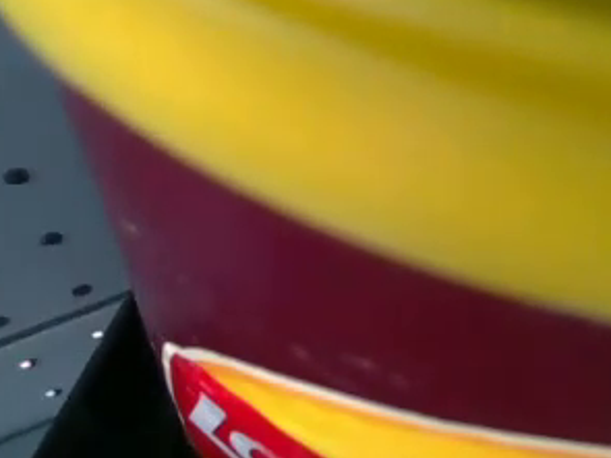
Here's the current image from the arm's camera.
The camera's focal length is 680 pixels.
greater camera distance (pixel (98, 255), pixel (48, 106)) ... pixel (98, 255)
pixel (48, 342) distance from lens ... 20.4 cm
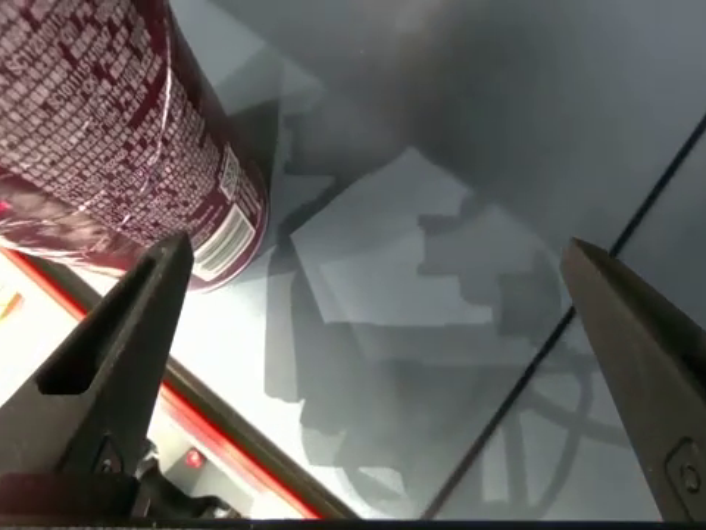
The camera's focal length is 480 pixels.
greater camera distance (pixel (149, 362), pixel (418, 349)) ... pixel (418, 349)
pixel (268, 121) distance from lens ... 20.9 cm
